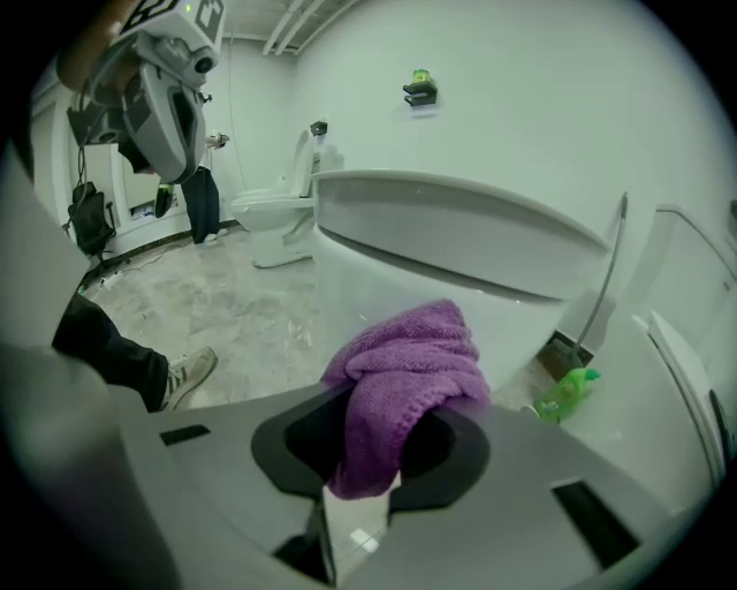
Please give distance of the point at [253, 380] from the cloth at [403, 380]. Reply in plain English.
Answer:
The distance separating the point at [253, 380] and the cloth at [403, 380] is roughly 55.0 centimetres.
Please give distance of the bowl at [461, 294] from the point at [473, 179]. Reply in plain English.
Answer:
The distance separating the bowl at [461, 294] and the point at [473, 179] is roughly 93.2 centimetres.
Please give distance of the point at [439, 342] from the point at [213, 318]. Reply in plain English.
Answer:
The distance separating the point at [439, 342] and the point at [213, 318] is roughly 89.7 centimetres.
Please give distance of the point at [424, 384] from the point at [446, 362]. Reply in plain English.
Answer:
The distance separating the point at [424, 384] and the point at [446, 362] is roughly 1.8 centimetres.
